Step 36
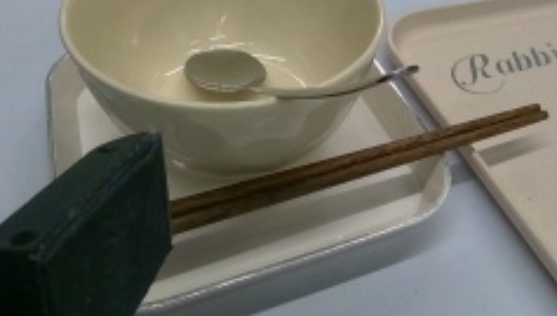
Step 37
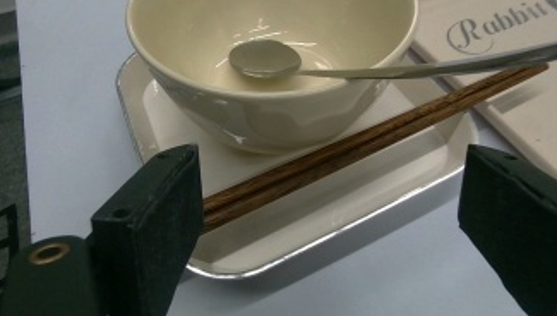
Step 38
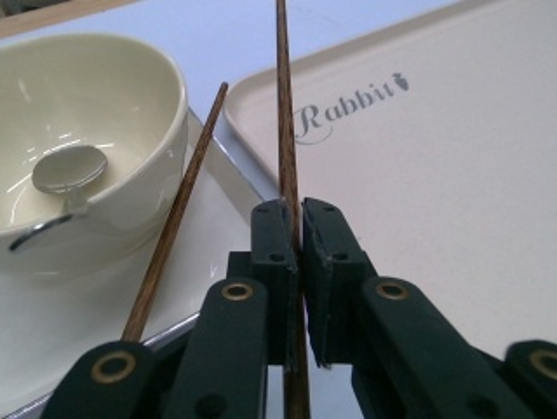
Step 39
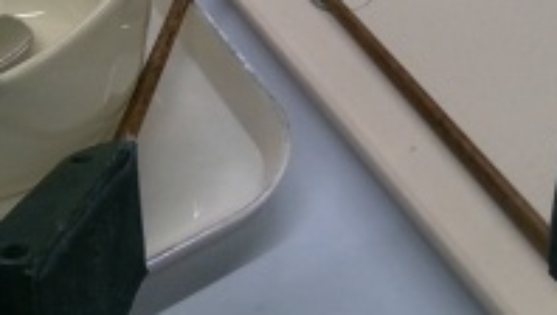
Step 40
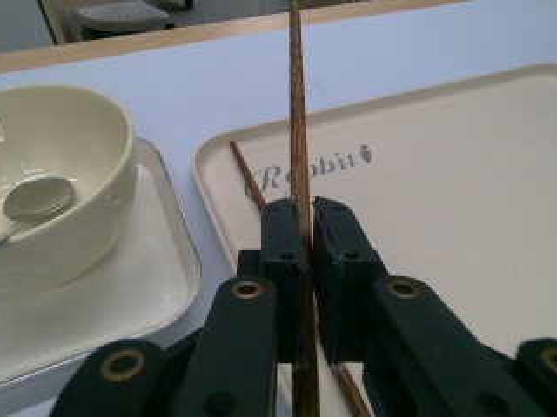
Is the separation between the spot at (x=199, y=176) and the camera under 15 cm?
no
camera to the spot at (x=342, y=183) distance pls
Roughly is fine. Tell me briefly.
Somewhere near 26 cm.
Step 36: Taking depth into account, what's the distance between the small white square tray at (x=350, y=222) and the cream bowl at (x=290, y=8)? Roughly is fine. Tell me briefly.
~11 cm
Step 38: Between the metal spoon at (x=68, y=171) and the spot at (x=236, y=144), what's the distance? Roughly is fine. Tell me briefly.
9 cm
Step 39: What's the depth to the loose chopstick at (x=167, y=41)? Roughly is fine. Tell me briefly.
I'd say 20 cm.
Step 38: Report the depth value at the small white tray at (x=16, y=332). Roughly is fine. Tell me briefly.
Close to 15 cm.
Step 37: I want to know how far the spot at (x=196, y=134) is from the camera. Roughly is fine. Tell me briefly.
It's about 20 cm away.
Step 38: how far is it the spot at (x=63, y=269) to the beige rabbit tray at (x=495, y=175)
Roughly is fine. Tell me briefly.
Looks like 22 cm.
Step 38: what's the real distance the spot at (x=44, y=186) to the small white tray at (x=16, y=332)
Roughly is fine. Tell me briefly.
Somewhere around 7 cm.
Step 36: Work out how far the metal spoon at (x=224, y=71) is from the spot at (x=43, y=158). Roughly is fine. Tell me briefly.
Roughly 9 cm.
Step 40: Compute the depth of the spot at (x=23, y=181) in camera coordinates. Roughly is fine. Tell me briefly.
Its depth is about 22 cm.
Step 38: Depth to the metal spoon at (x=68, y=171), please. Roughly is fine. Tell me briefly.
Its depth is about 18 cm.
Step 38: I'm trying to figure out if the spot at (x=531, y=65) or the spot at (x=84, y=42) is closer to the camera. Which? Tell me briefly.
It looks like the spot at (x=84, y=42) is nearer.
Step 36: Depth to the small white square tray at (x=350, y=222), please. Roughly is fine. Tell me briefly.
Its depth is about 21 cm.
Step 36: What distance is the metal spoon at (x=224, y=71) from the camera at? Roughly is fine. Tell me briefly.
Estimated at 24 cm.
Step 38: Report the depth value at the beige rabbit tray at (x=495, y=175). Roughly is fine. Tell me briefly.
Depth: 21 cm.
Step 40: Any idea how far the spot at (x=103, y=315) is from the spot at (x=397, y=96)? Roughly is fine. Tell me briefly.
28 cm
